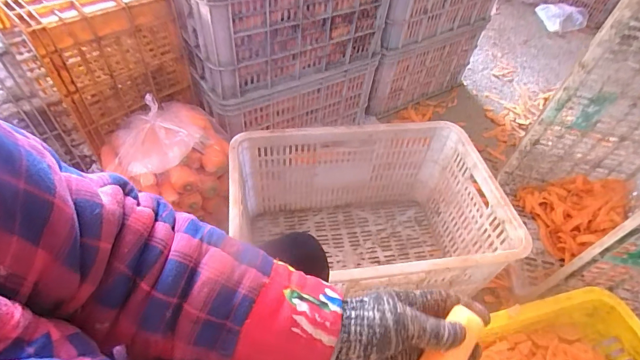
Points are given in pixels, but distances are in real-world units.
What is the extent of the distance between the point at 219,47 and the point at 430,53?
744 millimetres

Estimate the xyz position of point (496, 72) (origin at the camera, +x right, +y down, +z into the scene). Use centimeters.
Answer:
(79.1, -48.1, 158.7)

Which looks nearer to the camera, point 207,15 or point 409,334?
point 409,334

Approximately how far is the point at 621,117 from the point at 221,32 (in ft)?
3.135

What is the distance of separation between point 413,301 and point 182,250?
0.204m

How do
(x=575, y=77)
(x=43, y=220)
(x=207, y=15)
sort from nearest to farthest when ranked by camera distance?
(x=43, y=220), (x=207, y=15), (x=575, y=77)

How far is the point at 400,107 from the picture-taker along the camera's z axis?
1317 mm

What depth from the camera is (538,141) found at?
3.185 ft

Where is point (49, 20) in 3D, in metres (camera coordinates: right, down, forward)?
(-0.444, -0.262, 0.583)

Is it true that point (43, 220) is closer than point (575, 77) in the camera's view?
Yes

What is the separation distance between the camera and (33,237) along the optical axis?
0.647ft

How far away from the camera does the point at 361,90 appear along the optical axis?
1.112 meters

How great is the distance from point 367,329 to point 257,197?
0.655 m

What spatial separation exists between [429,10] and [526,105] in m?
0.665

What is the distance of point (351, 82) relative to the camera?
3.458 feet

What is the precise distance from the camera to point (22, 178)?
7.67 inches

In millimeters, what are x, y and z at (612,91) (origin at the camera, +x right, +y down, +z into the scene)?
(676, -204, 820)

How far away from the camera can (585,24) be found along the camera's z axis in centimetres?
188.1

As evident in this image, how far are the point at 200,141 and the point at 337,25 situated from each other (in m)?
0.454

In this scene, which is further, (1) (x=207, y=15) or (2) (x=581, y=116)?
(2) (x=581, y=116)

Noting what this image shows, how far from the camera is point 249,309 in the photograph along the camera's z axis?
274mm

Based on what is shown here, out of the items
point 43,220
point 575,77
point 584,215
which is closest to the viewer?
point 43,220

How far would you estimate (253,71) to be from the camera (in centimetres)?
82.8
